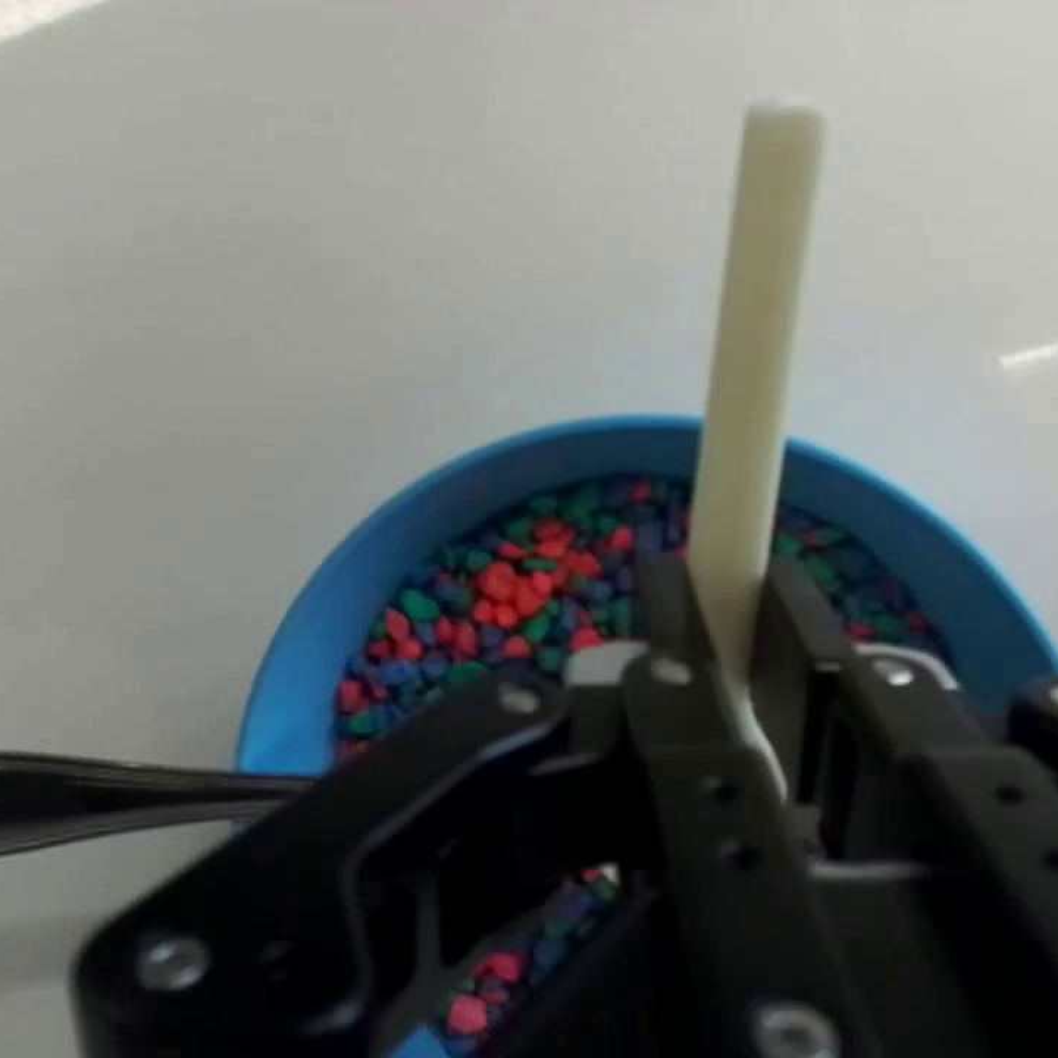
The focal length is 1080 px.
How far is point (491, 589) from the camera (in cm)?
23.9
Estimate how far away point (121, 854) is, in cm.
31.0
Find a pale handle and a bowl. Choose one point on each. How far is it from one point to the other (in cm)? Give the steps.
Pale handle: pixel (757, 310), depth ~ 14.3 cm
Bowl: pixel (394, 548), depth ~ 23.0 cm
Gap across the image ~ 6.7 cm
Depth gap = 23.0 - 14.3 = 8.7 cm
Total distance = sqrt(gap across the image**2 + depth gap**2) = sqrt(6.7**2 + 8.7**2) = 11.0 cm
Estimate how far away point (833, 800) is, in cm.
13.0
